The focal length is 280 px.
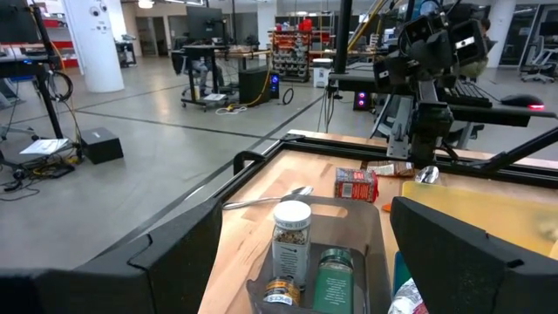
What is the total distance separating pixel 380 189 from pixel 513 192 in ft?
0.904

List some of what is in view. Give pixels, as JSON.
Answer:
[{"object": "dark jar tray", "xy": [314, 262]}]

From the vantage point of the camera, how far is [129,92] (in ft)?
17.474

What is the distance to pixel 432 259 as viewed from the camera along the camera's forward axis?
0.082m

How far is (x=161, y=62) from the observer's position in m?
6.547

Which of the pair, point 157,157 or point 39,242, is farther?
point 157,157

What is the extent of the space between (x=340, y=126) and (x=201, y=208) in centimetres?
386.3

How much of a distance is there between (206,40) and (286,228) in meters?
4.673

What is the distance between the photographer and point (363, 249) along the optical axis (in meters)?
0.424

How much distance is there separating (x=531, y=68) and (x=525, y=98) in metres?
5.693

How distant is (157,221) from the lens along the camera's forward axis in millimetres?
1918

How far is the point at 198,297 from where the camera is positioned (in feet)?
0.282

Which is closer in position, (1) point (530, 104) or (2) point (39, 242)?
(1) point (530, 104)

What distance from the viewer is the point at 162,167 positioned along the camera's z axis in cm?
265.0

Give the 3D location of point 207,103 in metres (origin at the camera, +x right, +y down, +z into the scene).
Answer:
(-1.240, -0.949, 4.755)

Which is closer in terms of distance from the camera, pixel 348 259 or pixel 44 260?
pixel 348 259

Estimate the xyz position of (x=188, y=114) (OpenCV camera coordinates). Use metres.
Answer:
(-1.400, -0.679, 4.256)

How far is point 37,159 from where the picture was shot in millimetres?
2586
